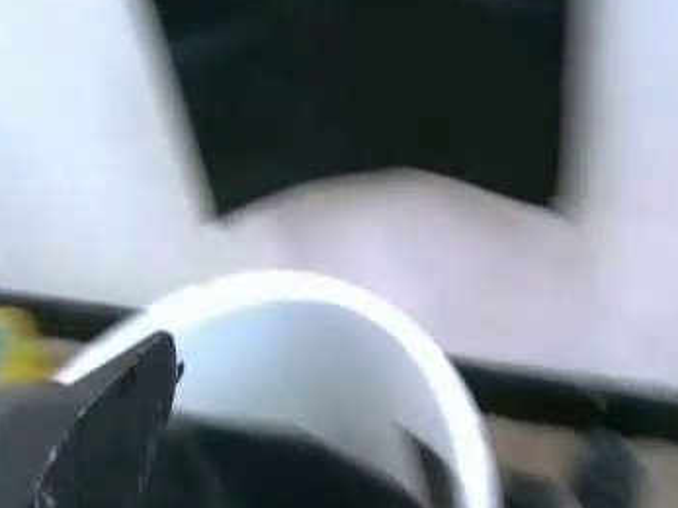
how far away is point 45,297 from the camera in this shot 85.4cm
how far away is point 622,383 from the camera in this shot 50.5cm
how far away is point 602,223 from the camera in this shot 45.5cm
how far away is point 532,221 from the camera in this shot 47.9cm
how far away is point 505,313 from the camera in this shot 53.4cm
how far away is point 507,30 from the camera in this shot 39.4cm
